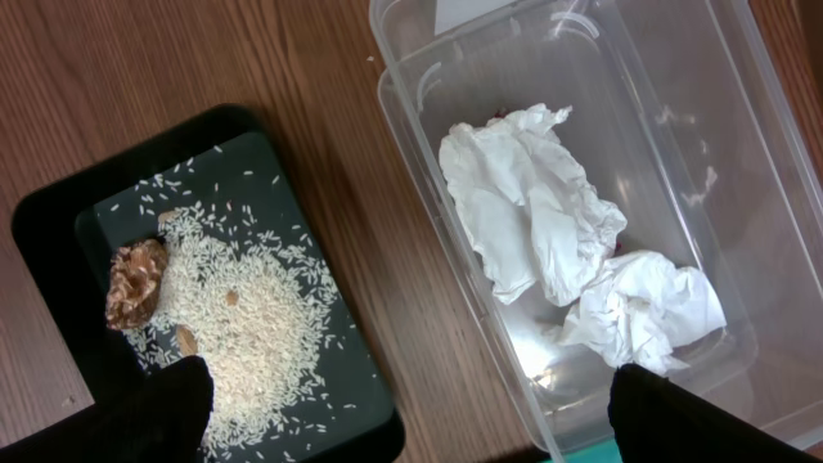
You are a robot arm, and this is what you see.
* **side offset from the fingertips to the black tray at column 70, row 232:** 10 inches left
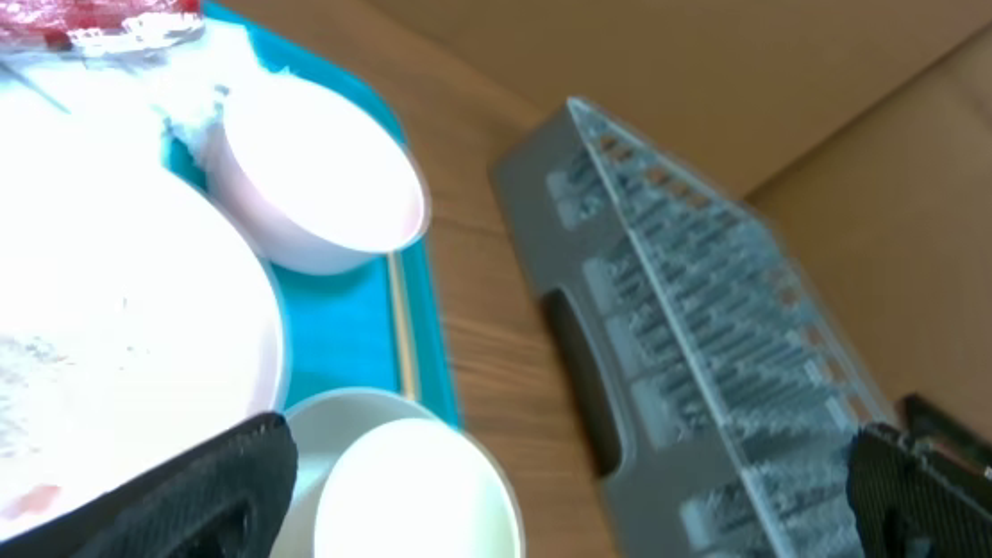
* **side offset from the fingertips to the teal tray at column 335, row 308:** 5 inches left
